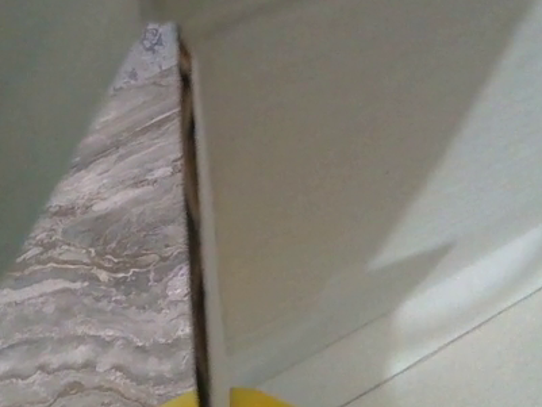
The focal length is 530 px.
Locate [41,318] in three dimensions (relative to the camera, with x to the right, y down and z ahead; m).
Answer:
(-0.107, 0.054, 0.237)

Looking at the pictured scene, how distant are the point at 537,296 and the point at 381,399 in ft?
0.219

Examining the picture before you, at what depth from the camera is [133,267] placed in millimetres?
255

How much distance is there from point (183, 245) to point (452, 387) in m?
0.141

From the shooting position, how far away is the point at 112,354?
20.8 cm

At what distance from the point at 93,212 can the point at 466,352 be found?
21.8 centimetres

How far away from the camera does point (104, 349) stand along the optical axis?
0.211 metres

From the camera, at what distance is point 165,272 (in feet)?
0.809

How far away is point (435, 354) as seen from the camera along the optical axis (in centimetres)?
17.6

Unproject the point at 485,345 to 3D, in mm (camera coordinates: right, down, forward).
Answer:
(70, 47, 178)

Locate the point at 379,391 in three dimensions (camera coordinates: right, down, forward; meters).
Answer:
(0.034, 0.059, 0.167)

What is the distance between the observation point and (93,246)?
10.95 inches

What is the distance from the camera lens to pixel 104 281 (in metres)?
0.250

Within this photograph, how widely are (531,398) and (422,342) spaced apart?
0.033 metres

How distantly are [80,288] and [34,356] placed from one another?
0.139 feet

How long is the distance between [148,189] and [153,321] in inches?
4.61

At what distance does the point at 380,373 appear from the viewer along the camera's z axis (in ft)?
0.553

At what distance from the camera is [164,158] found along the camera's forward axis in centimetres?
34.9
